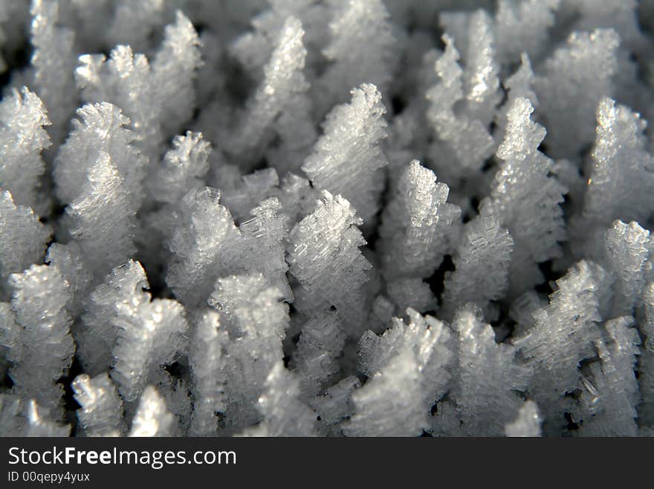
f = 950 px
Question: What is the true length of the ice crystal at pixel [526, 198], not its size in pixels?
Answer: 20 mm

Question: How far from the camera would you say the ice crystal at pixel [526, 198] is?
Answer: 101 mm

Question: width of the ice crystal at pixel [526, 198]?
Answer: 9 mm

